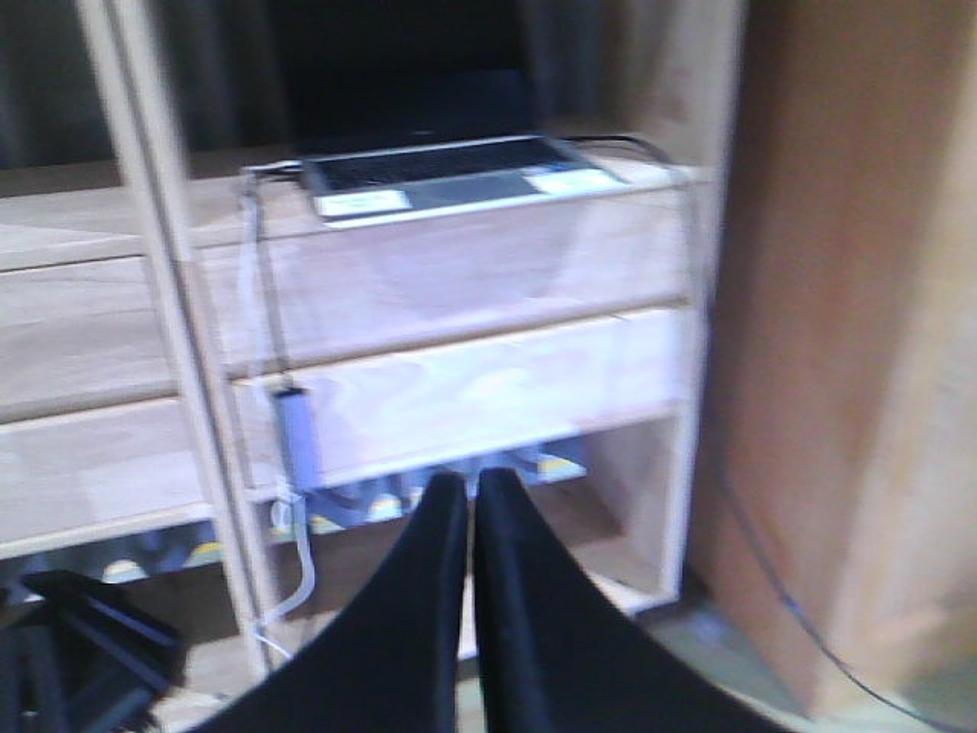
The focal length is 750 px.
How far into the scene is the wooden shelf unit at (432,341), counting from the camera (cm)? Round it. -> Approx. 86cm
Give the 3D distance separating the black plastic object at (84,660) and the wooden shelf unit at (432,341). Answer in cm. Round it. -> Approx. 62cm
